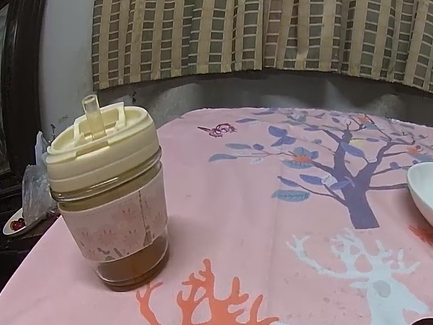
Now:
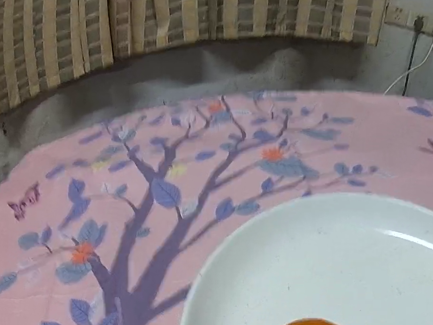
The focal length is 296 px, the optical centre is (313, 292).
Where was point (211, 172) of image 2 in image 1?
[380, 148]
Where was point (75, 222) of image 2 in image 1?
[287, 145]
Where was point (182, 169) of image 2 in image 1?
[360, 142]
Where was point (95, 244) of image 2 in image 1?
[312, 157]
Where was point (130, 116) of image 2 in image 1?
[293, 109]
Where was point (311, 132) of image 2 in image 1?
[430, 148]
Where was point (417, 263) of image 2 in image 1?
out of view
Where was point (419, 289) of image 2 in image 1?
out of view
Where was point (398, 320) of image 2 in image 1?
out of view
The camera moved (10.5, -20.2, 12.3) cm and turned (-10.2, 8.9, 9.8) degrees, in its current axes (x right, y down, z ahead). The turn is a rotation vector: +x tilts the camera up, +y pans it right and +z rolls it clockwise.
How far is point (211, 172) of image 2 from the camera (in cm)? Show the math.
Match in image 1: (380, 148)
Lens distortion: too large to triangulate
Estimated depth ≈ 28.5 cm
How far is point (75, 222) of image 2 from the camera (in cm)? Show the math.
Match in image 1: (287, 145)
Lens distortion: too large to triangulate
Estimated depth ≈ 22.6 cm
